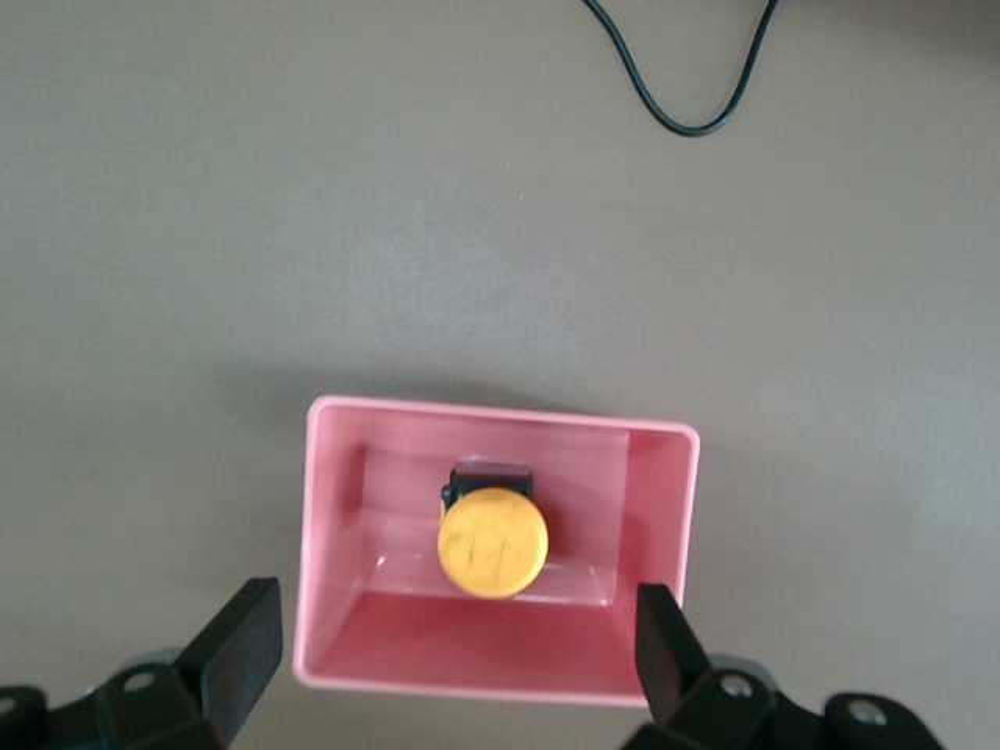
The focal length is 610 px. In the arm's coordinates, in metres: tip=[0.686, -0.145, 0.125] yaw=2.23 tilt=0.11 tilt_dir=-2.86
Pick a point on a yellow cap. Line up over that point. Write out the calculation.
Yellow cap: pixel (494, 535)
Where the gripper would land: (466, 546)
Error right in the image ≈ 0.010 m
Error up in the image ≈ 0.003 m
Image right, in the arm's axes = (cos(yaw), sin(yaw)) = (cos(2.23), sin(2.23)) = (-0.612, 0.790)
Image up, in the arm's axes = (-sin(yaw), cos(yaw)) = (-0.790, -0.612)
Move = error right × image right + error up × image up = 0.010 × (-0.612, 0.790) + 0.003 × (-0.790, -0.612) = (-0.008, 0.006) m
Target = tip + move = (0.686, -0.145) + (-0.008, 0.006) = (0.678, -0.139) m
Distance to move = √((-0.008)² + 0.006²) = 0.010 m
Already lined up (within 0.02 m)? 0.010 < 0.02, so yes
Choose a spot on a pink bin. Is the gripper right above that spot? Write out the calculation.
Pink bin: pixel (383, 624)
Where the gripper would land: (466, 546)
Error right in the image ≈ -0.038 m
Error up in the image ≈ -0.051 m
Image right, in the arm's axes = (cos(yaw), sin(yaw)) = (cos(2.23), sin(2.23)) = (-0.612, 0.790)
Image up, in the arm's axes = (-sin(yaw), cos(yaw)) = (-0.790, -0.612)
Move = error right × image right + error up × image up = -0.038 × (-0.612, 0.790) + (-0.051) × (-0.790, -0.612) = (0.064, 0.001) m
Target = tip + move = (0.686, -0.145) + (0.064, 0.001) = (0.750, -0.144) m
Distance to move = √(0.064² + 0.001²) = 0.064 m
Lined up (within 0.02 m)? 0.064 ≥ 0.02, so no
